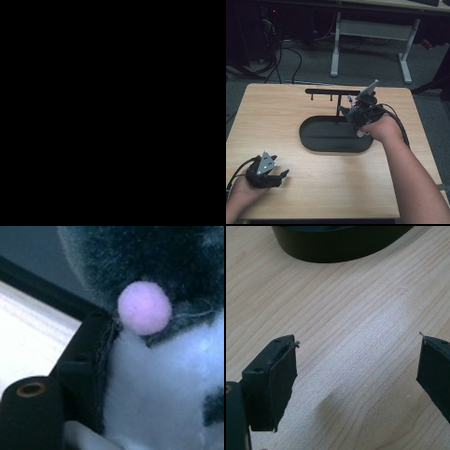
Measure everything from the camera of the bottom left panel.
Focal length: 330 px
Roughly how far is pixel (88, 268) from the soft grey toy at (204, 289) in the actual scene? (Unit: inches) Digits only.

1.0

distance camera the soft grey toy at (204, 289)
(Unit: inches) Digits only.

2.6

Pixel (138, 226) — depth? (Unit: inches) Digits only.

2.5

Estimate the distance between the camera and pixel (114, 371). (Unit: inches) Digits only.

3.2

How far back from the lens is pixel (48, 400)? (Unit: inches) Digits only.

2.8

Range to pixel (192, 258)? (Unit: inches) Digits only.

2.5

What distance is pixel (88, 268) from the camera at? (Unit: inches) Digits only.

2.7

Distance of pixel (135, 447) from the lens? (Unit: inches) Digits only.

3.0

